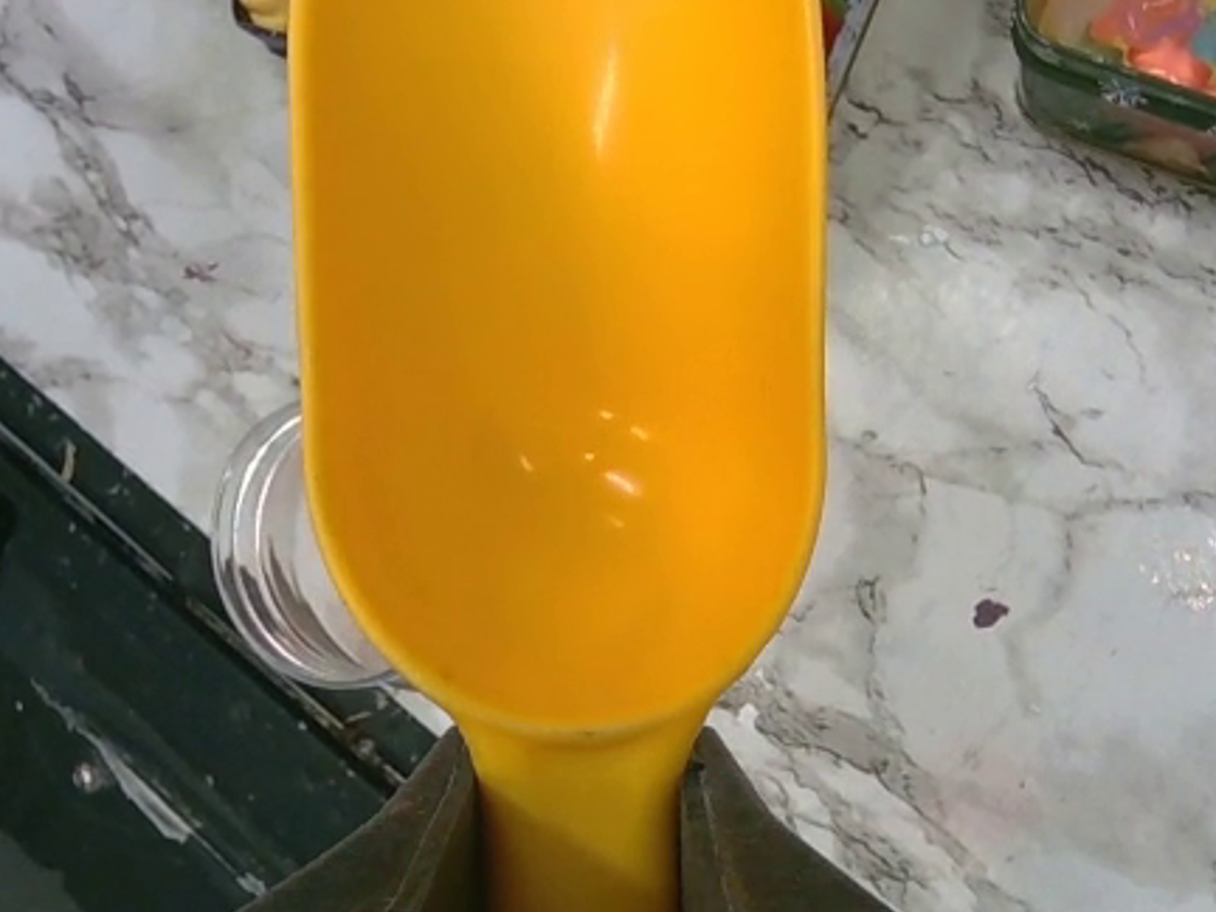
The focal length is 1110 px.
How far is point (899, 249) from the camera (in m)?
0.309
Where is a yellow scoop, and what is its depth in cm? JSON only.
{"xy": [558, 122], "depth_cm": 13.3}
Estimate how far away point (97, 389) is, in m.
0.408
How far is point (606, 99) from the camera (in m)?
0.132
